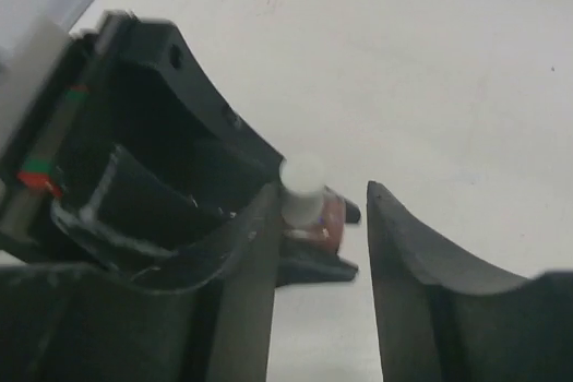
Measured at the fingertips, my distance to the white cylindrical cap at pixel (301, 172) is 1.1 centimetres.
